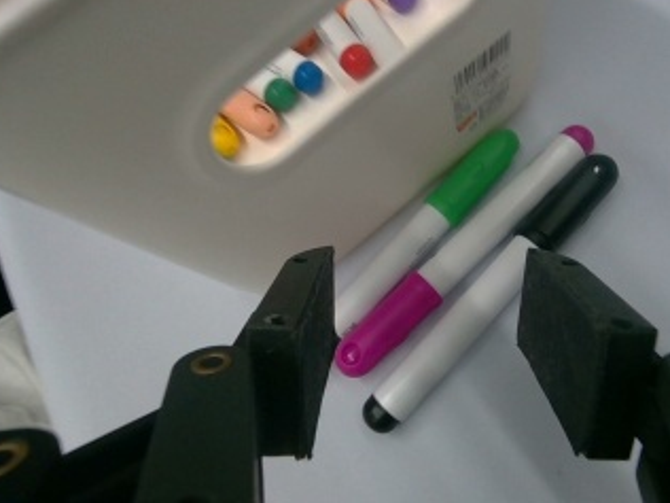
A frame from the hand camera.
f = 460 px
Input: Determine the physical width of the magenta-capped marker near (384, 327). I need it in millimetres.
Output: 17 millimetres
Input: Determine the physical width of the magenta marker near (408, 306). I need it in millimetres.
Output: 13 millimetres
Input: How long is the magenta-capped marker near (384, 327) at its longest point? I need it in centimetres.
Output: 4.6 centimetres
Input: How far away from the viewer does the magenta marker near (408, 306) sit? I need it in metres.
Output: 0.176 metres
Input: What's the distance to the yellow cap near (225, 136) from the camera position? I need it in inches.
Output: 8.7 inches
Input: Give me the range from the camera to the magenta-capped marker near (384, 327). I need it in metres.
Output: 0.175 metres
